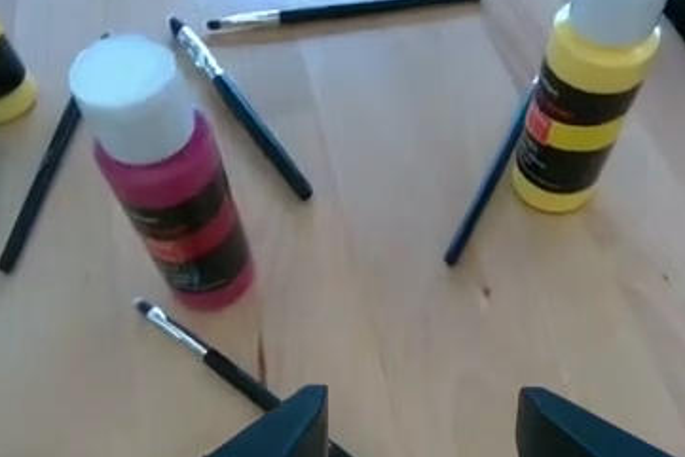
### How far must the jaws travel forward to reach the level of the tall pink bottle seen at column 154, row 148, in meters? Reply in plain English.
Along where the gripper points, the separation between its tips and the tall pink bottle seen at column 154, row 148 is 0.070m.

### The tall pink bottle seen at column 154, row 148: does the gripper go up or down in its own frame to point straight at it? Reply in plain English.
In gripper coordinates, the vertical direction toward the tall pink bottle seen at column 154, row 148 is up.

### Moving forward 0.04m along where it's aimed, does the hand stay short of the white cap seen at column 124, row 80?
yes

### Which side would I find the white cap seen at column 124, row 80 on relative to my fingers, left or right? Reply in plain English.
To reach the white cap seen at column 124, row 80, the hand has to go left.

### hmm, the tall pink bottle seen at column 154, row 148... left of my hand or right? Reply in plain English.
Measured against the claw, the tall pink bottle seen at column 154, row 148 lies left.

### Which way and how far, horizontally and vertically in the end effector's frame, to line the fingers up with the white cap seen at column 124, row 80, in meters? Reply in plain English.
To line the gripper up with the white cap seen at column 124, row 80 in its own frame, it should move 0.070m to the left and 0.056m up.

